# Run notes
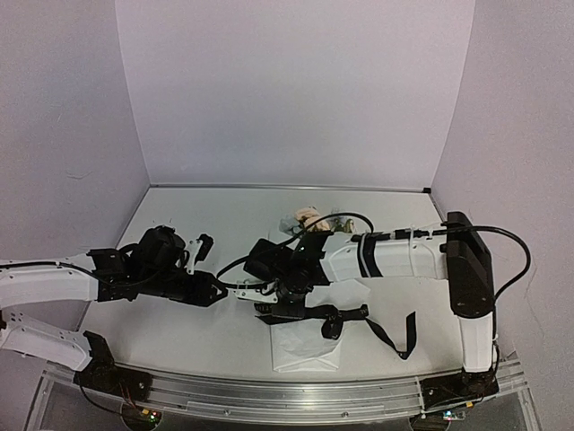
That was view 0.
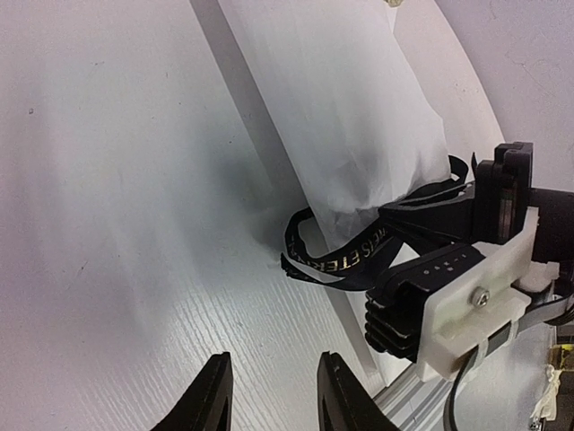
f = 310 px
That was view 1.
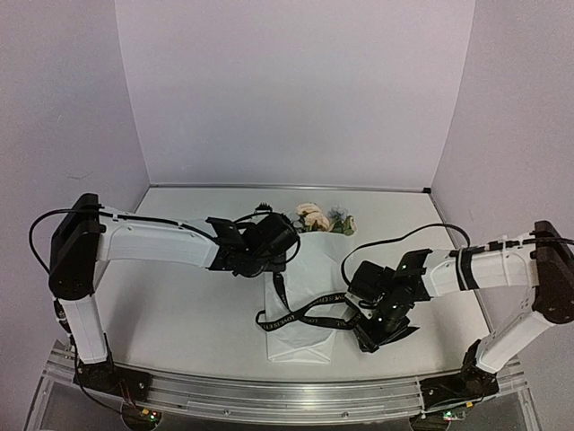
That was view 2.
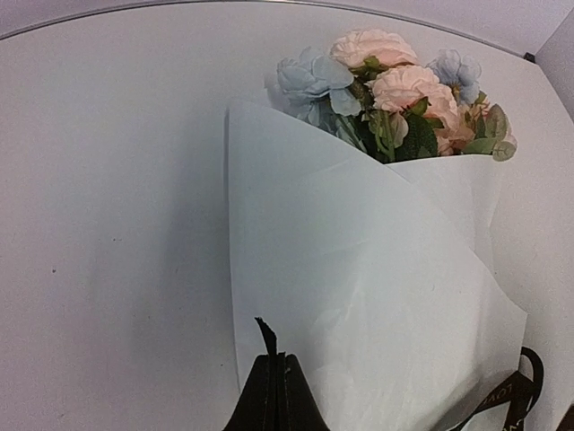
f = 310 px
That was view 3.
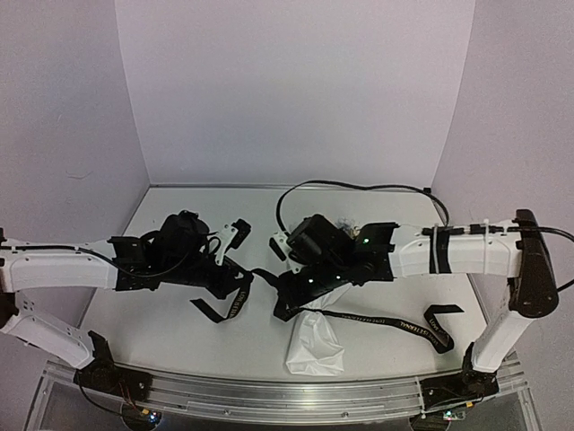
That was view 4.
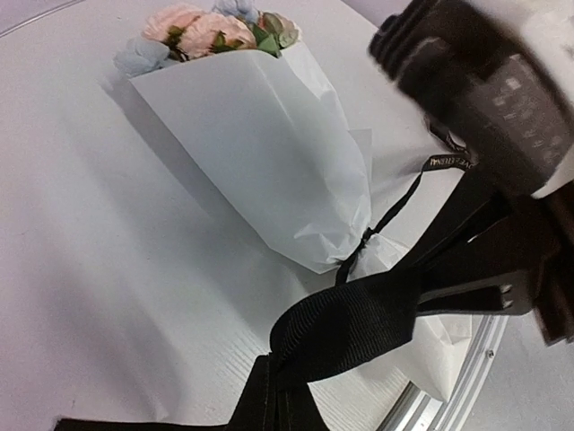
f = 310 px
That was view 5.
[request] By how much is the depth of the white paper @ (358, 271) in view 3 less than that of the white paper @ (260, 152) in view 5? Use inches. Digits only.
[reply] 1.8
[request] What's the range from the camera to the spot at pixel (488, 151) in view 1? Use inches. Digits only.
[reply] 18.5
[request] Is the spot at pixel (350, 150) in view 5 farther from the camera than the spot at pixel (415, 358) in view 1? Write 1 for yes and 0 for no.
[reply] 1
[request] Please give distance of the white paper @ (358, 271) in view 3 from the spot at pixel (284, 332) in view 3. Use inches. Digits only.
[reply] 1.9
